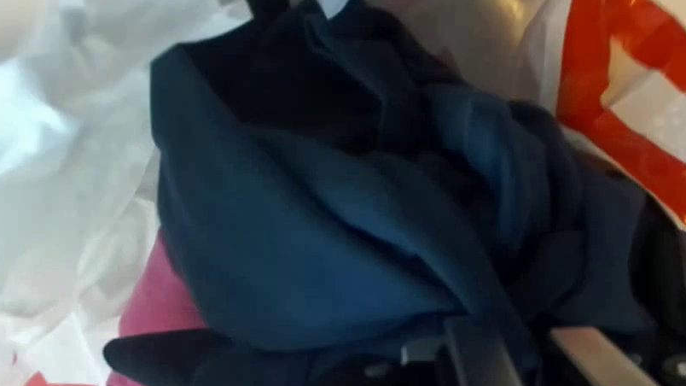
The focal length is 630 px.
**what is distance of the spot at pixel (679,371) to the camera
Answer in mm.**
118 mm

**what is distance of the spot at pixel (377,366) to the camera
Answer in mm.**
120 mm

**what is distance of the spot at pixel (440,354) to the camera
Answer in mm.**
119 mm

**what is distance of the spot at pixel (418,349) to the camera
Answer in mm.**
126 mm

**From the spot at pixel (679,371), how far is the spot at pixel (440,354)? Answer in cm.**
5 cm

